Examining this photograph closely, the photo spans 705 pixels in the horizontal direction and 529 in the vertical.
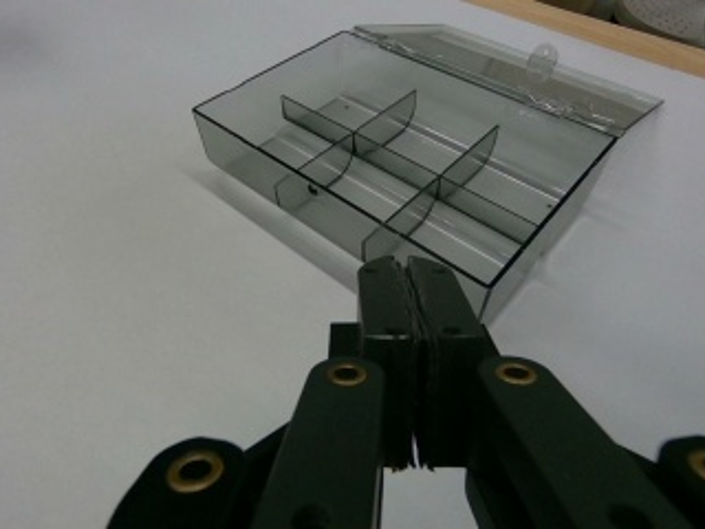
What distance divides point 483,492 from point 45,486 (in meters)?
0.176

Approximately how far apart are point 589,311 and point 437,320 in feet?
0.561

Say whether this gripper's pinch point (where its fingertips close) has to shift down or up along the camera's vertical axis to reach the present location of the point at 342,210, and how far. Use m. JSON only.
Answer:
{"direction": "up", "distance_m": 0.030}

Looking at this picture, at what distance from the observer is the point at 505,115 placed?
10.58 inches

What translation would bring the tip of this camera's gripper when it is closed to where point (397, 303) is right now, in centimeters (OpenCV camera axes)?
(-0.2, 0.1, -2.3)

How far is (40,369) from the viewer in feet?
0.678

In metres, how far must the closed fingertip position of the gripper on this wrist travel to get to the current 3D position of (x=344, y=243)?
0.124

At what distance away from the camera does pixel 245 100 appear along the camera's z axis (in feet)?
0.904

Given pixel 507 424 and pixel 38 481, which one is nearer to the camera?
pixel 507 424

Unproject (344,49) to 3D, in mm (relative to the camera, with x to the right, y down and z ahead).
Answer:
(-5, -141, 314)

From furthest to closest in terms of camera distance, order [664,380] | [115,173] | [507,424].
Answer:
1. [115,173]
2. [664,380]
3. [507,424]

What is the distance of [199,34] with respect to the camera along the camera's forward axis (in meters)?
0.410

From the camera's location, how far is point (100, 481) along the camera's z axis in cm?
17.7

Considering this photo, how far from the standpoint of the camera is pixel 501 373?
7.0 cm

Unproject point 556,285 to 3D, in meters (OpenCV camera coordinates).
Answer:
(0.099, 0.010, 0.232)

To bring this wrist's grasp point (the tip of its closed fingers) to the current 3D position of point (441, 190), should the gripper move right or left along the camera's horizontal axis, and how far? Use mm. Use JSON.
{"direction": "right", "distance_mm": 36}

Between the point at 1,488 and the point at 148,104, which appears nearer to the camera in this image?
the point at 1,488

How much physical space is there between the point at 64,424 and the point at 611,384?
22.3 cm

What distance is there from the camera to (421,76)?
0.956 feet

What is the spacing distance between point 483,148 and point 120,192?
0.694 ft

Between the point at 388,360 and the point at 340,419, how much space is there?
19mm

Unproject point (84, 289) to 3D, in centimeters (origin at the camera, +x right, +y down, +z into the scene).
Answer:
(-13.1, 1.2, 23.4)

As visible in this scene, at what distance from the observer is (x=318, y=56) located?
0.991 feet

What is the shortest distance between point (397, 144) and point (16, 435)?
0.240 m

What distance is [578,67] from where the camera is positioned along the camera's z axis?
36.7 cm

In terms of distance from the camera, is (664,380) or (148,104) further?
(148,104)

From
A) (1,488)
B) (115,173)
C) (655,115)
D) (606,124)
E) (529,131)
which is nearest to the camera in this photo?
(1,488)
